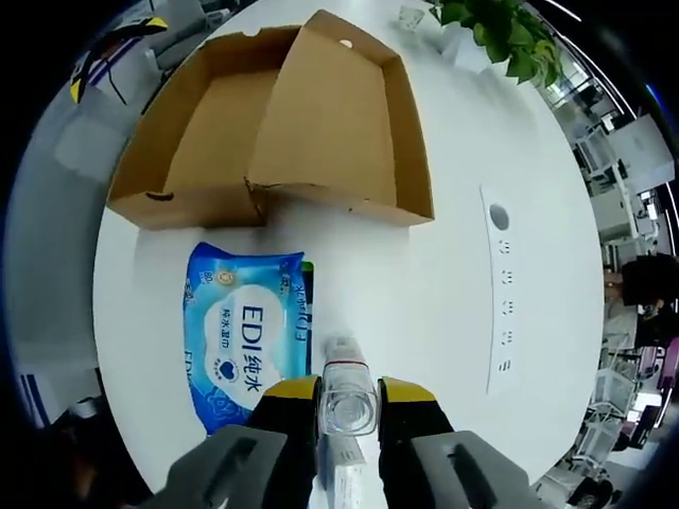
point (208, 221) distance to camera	18.4 centimeters.
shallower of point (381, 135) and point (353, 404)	Point (353, 404).
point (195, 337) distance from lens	16.0 centimeters.
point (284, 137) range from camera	14.4 centimeters.
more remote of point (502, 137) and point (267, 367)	Point (502, 137).
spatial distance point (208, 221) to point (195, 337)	11.1 centimeters.
